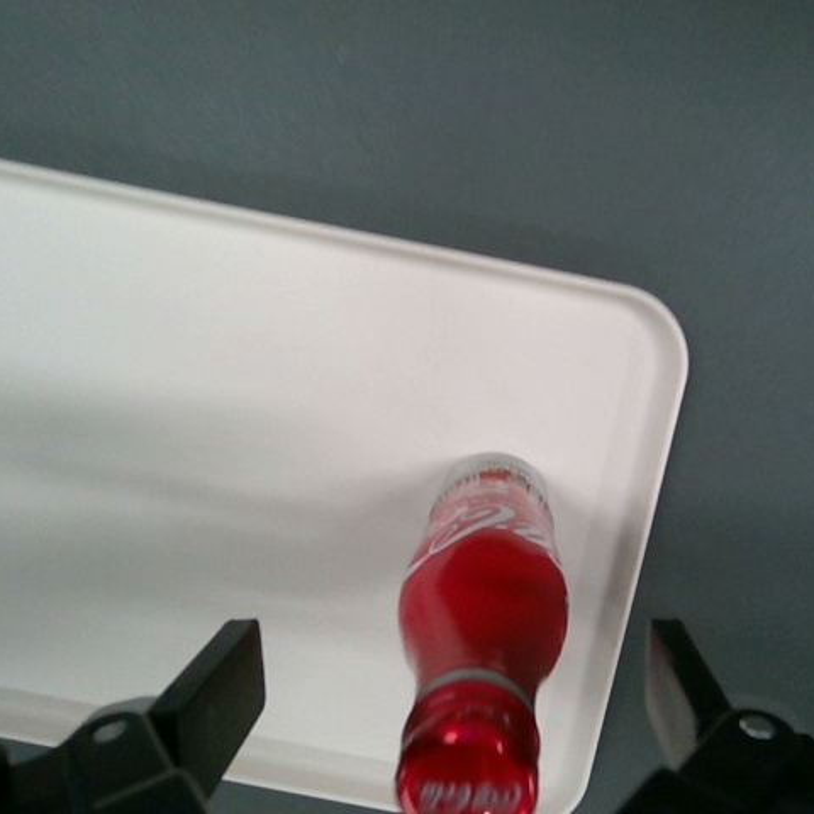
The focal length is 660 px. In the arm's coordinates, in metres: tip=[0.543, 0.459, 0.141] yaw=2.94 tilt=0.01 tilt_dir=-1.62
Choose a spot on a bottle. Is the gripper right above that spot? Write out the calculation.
Bottle: pixel (484, 601)
Where the gripper would land: (454, 594)
Error right in the image: about 0.007 m
Error up in the image: about -0.002 m
Image right, in the arm's axes = (cos(yaw), sin(yaw)) = (cos(2.94), sin(2.94)) = (-0.980, 0.200)
Image up, in the arm's axes = (-sin(yaw), cos(yaw)) = (-0.200, -0.980)
Move = error right * image right + error up * image up = 0.007 * (-0.980, 0.200) + (-0.002) * (-0.200, -0.980) = (-0.006, 0.003) m
Goal = tip + move = (0.543, 0.459) + (-0.006, 0.003) = (0.537, 0.462) m
Distance to move = sqrt((-0.006)^2 + 0.003^2) = 0.007 m
Lined up (within 0.02 m)? 0.007 < 0.02, so yes
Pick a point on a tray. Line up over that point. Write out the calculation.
Tray: pixel (207, 407)
Where the gripper would land: (454, 594)
Error right in the image: about -0.124 m
Error up in the image: about 0.037 m
Image right, in the arm's axes = (cos(yaw), sin(yaw)) = (cos(2.94), sin(2.94)) = (-0.980, 0.200)
Image up, in the arm's axes = (-sin(yaw), cos(yaw)) = (-0.200, -0.980)
Move = error right * image right + error up * image up = -0.124 * (-0.980, 0.200) + 0.037 * (-0.200, -0.980) = (0.114, -0.061) m
Goal = tip + move = (0.543, 0.459) + (0.114, -0.061) = (0.657, 0.398) m
Distance to move = sqrt(0.114^2 + (-0.061)^2) = 0.129 m
Lined up to begin with (within 0.02 m)? 0.129 >= 0.02, so no
